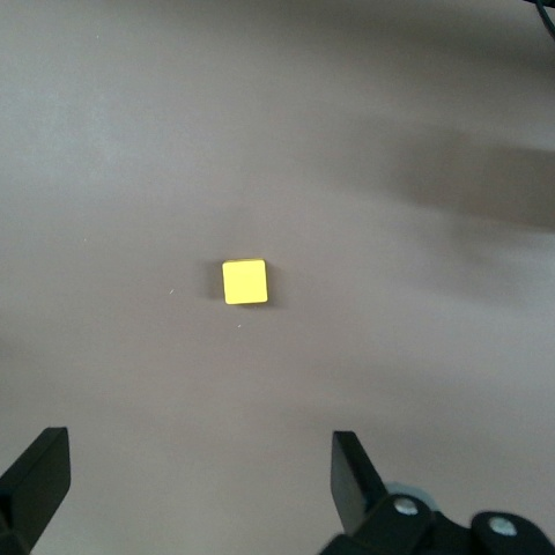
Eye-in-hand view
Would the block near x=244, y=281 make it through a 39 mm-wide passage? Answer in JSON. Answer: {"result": false}
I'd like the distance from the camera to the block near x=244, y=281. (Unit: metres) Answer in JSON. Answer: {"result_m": 0.527}
